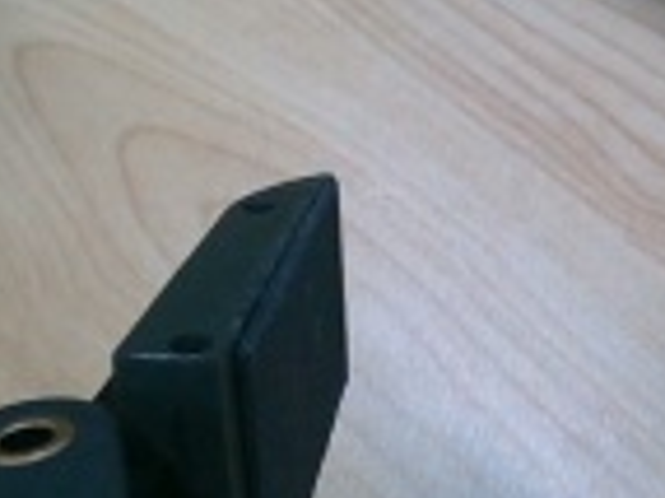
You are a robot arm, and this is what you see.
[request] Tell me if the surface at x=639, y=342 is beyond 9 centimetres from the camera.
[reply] yep
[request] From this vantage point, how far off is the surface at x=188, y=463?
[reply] about 7.5 centimetres
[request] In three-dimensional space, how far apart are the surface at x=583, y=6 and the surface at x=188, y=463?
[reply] about 15.2 centimetres
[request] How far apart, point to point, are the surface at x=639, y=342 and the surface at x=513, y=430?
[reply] about 2.5 centimetres
